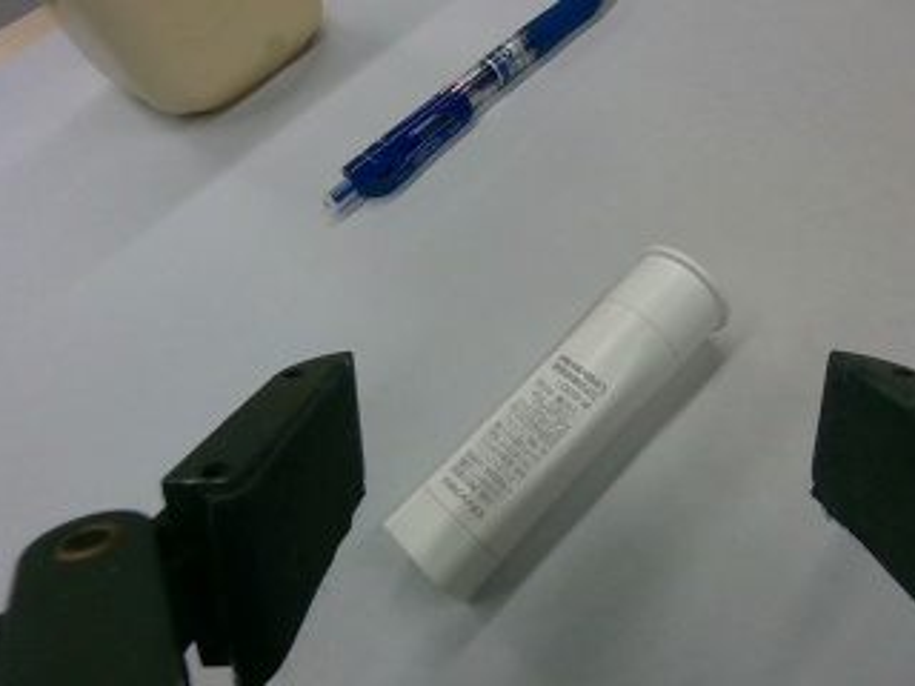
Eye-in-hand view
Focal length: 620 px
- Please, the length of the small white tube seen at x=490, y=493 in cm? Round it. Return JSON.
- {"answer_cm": 9}
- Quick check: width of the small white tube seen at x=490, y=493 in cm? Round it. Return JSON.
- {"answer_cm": 2}
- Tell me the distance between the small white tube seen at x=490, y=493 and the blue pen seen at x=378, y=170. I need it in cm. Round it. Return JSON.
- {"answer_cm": 12}
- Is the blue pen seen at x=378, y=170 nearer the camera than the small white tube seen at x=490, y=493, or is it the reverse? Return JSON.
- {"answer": "small white tube"}
